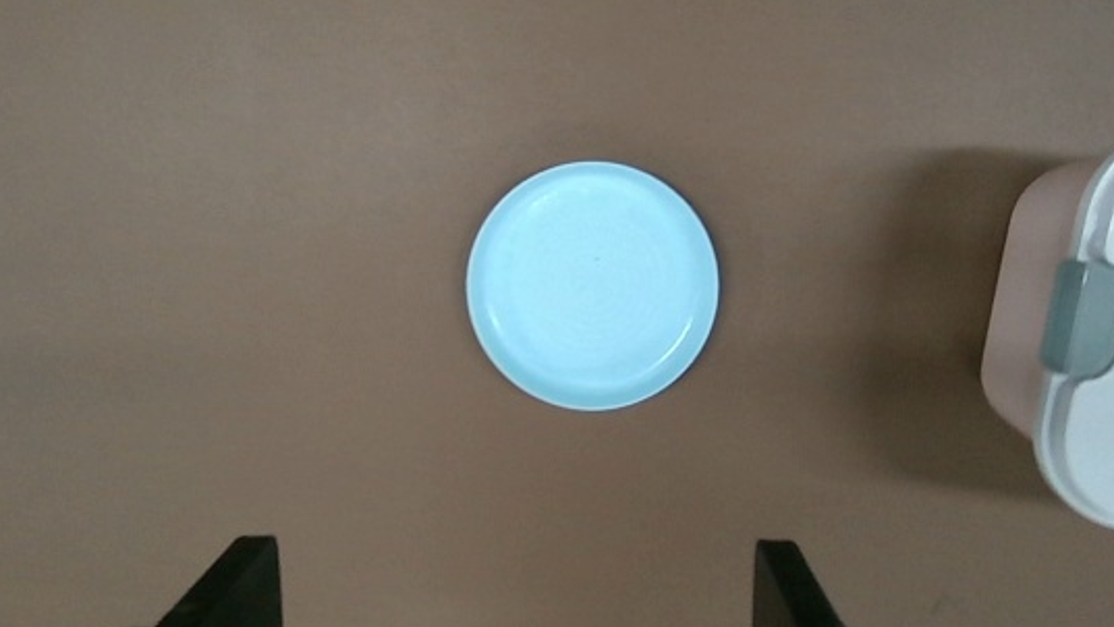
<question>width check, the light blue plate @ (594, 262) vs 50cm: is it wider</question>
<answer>Nope</answer>
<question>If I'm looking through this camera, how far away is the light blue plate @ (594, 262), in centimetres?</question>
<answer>60.4</answer>
